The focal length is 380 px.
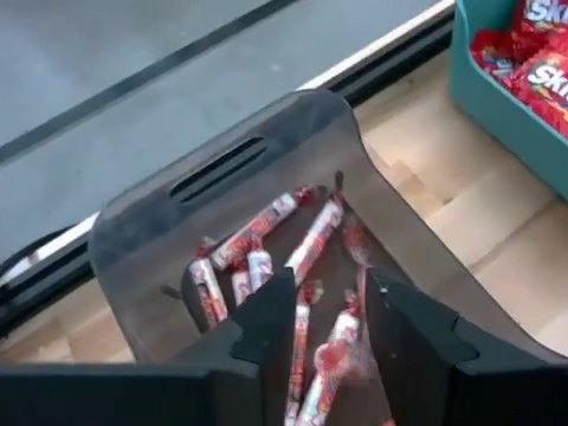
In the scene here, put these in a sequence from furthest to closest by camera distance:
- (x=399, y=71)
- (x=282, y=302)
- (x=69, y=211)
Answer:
(x=69, y=211) > (x=399, y=71) > (x=282, y=302)

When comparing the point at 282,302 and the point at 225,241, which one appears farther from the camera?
the point at 225,241

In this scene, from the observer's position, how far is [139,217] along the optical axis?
0.629 feet

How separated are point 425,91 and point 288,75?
1193mm

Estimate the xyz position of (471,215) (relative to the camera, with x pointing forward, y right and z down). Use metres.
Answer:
(0.238, 0.119, 0.002)

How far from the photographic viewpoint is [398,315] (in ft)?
0.257

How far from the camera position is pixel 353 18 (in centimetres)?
147.6

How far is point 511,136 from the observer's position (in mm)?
232

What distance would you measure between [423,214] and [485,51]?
134mm

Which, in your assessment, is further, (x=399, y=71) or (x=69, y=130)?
(x=69, y=130)

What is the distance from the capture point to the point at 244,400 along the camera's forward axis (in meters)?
0.049

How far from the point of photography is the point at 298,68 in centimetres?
140.8

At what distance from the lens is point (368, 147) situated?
26.7 centimetres

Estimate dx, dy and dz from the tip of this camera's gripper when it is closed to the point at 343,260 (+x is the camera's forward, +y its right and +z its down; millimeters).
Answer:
(123, 23, 9)

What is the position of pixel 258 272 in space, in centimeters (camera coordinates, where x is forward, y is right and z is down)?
(21.8, -1.4, 3.4)

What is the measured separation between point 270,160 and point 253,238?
0.051 metres

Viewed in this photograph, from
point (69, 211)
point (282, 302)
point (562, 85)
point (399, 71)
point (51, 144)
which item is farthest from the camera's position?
point (51, 144)

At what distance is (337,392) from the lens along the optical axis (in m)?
0.200

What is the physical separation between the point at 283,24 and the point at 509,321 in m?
1.529

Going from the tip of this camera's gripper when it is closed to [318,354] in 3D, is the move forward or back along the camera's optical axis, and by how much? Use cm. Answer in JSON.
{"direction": "forward", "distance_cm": 9.1}

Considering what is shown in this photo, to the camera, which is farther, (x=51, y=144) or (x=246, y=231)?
(x=51, y=144)

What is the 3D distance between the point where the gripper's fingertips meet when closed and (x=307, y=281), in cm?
12.1

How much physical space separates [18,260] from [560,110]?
1.147 feet

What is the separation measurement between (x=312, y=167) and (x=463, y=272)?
114 millimetres

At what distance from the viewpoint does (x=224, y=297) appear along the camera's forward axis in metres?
0.225

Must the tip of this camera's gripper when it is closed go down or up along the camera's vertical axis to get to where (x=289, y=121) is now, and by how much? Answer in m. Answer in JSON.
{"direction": "up", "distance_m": 0.066}

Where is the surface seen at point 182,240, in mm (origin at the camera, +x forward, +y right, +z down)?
(230, -60, 17)
